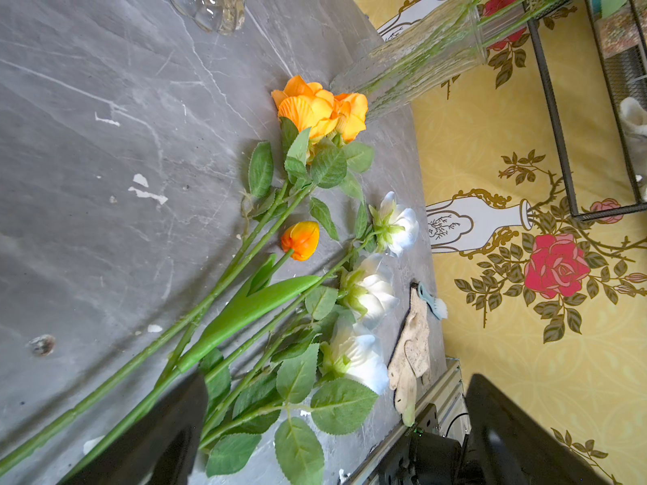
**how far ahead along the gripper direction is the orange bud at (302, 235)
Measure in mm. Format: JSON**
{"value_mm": 177}

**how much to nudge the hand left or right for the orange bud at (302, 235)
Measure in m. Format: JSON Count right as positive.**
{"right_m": -0.03}

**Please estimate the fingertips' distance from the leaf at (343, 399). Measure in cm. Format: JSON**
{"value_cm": 16}

